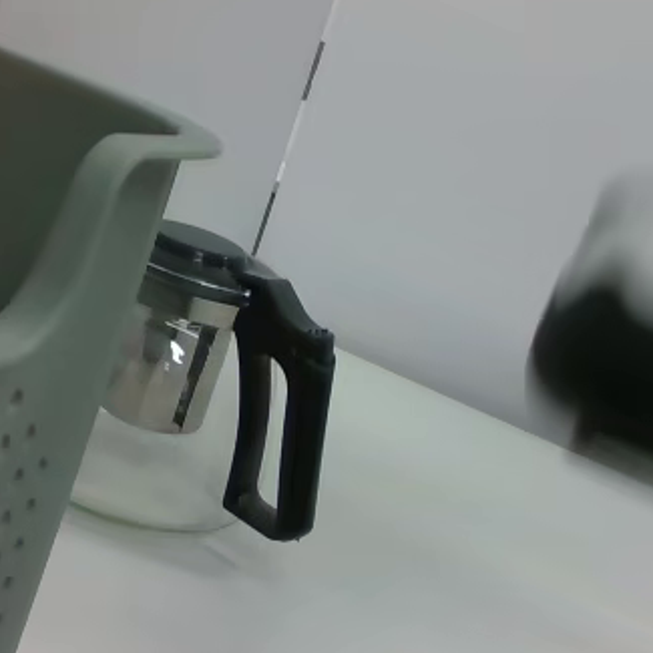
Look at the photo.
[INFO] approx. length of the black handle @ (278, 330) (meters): 0.108
